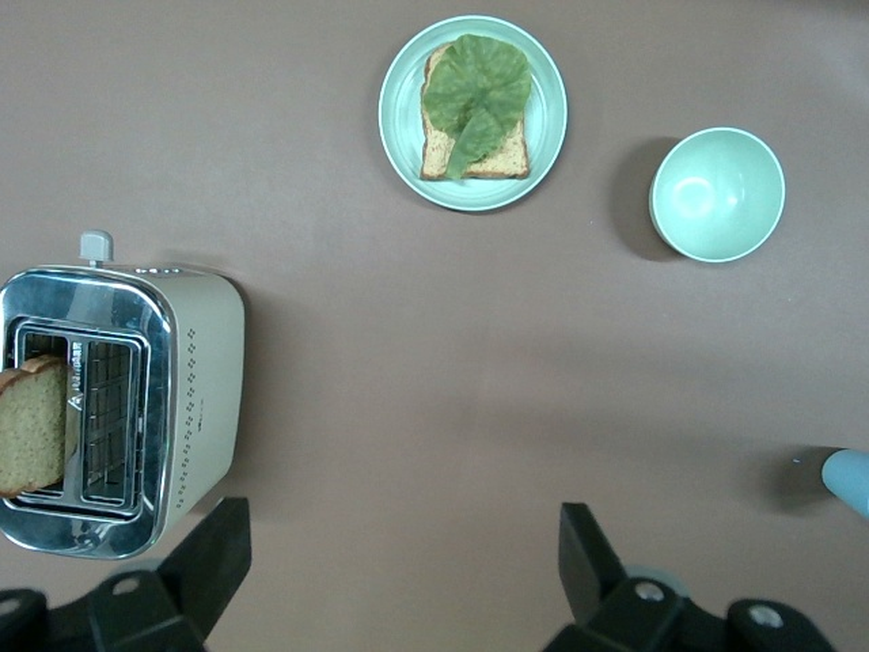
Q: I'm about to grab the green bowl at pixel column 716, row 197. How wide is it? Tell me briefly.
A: Something like 13.1 cm.
